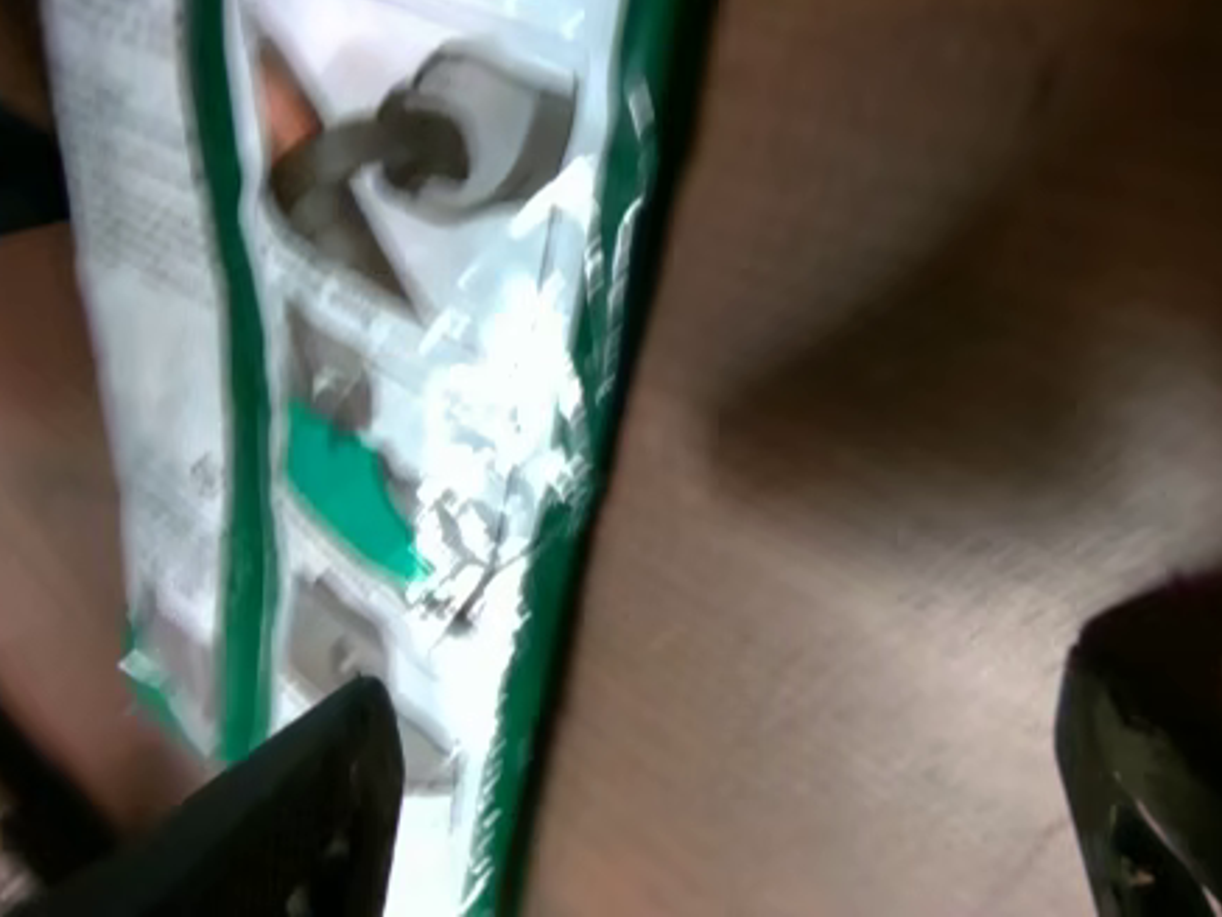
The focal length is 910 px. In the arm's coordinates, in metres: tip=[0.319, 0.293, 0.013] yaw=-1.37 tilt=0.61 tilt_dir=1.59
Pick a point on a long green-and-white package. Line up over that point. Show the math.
Long green-and-white package: at (362, 79)
Spot straight below the gripper: (820, 637)
Offset right in the image ≈ -0.059 m
Offset up in the image ≈ 0.066 m
Image right, in the arm's axes = (cos(yaw), sin(yaw)) = (cos(-1.37), sin(-1.37)) = (0.199, -0.980)
Image up, in the arm's axes = (-sin(yaw), cos(yaw)) = (0.980, 0.199)
Move = offset right * image right + offset up * image up = -0.059 * (0.199, -0.980) + 0.066 * (0.980, 0.199) = (0.053, 0.071) m
Goal = tip + move = (0.319, 0.293) + (0.053, 0.071) = (0.372, 0.364) m
Length of the move = sqrt(0.053^2 + 0.071^2) = 0.089 m
Already lined up (within 0.02 m)? 0.089 >= 0.02, so no
